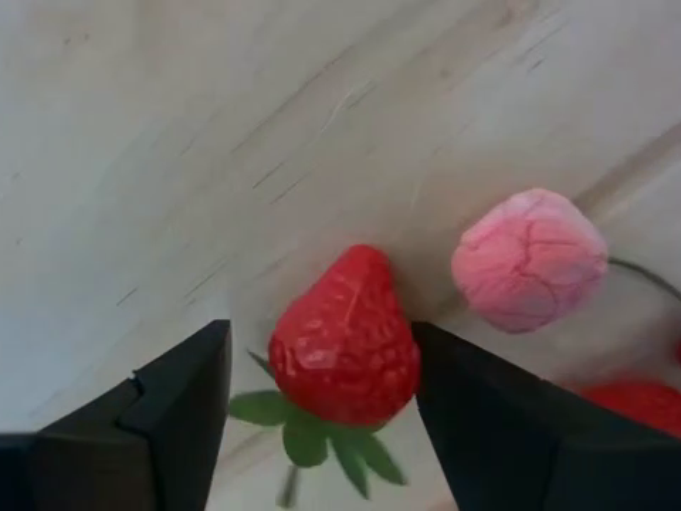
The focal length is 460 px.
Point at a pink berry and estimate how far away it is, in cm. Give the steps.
Pixel: (528, 261)
Endpoints: (471, 309), (583, 217)
Span in pixels = sqrt((583 - 471)^2 + (309 - 217)^2) = 145 px
True span: about 2.8 cm
Distance from the camera = focal length * true span / span in pixels = 460 * 2.8 / 145 = 8.9 cm
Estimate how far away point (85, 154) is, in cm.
10.8
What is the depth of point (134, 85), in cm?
9.9
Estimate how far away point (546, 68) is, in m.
0.09
